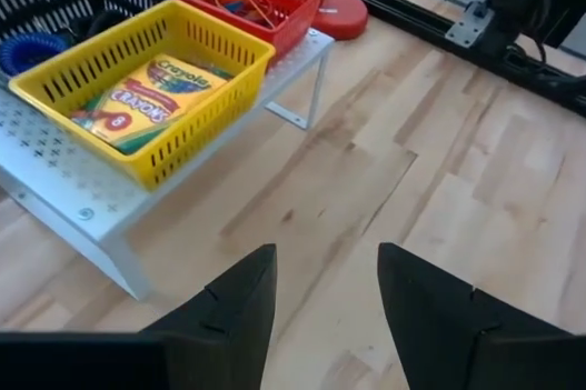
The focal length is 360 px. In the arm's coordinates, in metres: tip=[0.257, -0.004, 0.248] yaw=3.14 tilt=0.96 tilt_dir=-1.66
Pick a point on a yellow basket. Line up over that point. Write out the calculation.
Yellow basket: pixel (211, 110)
Where the gripper would land: (273, 378)
Offset right in the picture: about -0.062 m
Offset up in the picture: about 0.149 m
Picture right, in the arm's axes = (cos(yaw), sin(yaw)) = (cos(3.14), sin(3.14)) = (-1.000, 0.002)
Picture up, in the arm's axes = (-sin(yaw), cos(yaw)) = (-0.002, -1.000)
Move = offset right * picture right + offset up * picture up = -0.062 * (-1.000, 0.002) + 0.149 * (-0.002, -1.000) = (0.062, -0.149) m
New position = tip + move = (0.257, -0.004) + (0.062, -0.149) = (0.319, -0.153) m
Distance to move = sqrt(0.062^2 + (-0.149)^2) = 0.161 m
Lined up before the move (within 0.02 m)? 0.161 >= 0.02, so no
